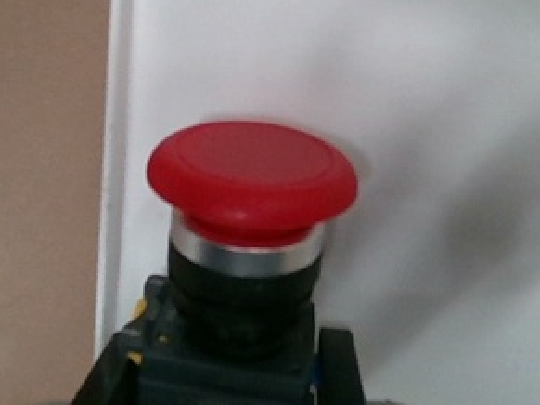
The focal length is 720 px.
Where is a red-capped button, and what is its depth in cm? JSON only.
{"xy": [245, 182], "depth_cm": 12.8}
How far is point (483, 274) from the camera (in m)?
0.16
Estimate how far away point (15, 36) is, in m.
0.30
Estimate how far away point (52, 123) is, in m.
0.32
